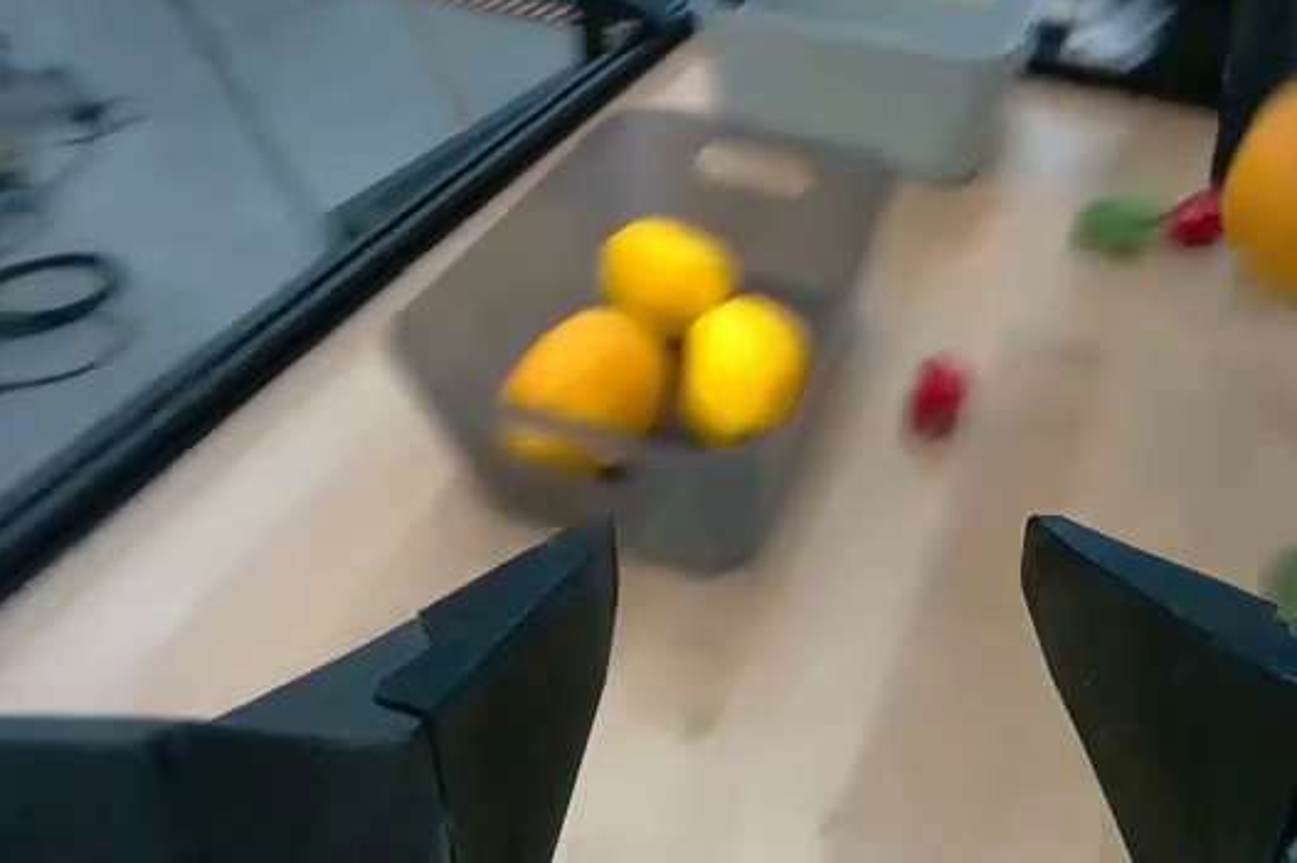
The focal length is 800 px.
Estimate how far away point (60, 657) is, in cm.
27.5
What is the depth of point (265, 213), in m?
1.888
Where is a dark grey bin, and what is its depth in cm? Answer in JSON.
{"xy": [691, 501], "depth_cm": 26.1}
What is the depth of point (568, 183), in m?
0.358
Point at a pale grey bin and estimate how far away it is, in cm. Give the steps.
Pixel: (874, 65)
Opposite edges: (715, 65), (1008, 82)
Size in the image = √((1008 - 715)² + (82 - 65)²) = 293 px
Physical size ≈ 17.3 cm
Distance from the camera = focal length · physical size / size in the image = 800 · 17.3 / 293 = 47.2 cm
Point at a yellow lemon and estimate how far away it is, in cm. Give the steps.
Pixel: (748, 341)
Opposite edges: (681, 371), (807, 371)
Size in the image = 807 - 681 = 126 px
Physical size ≈ 4.9 cm
Distance from the camera = focal length · physical size / size in the image = 800 · 4.9 / 126 = 31.1 cm
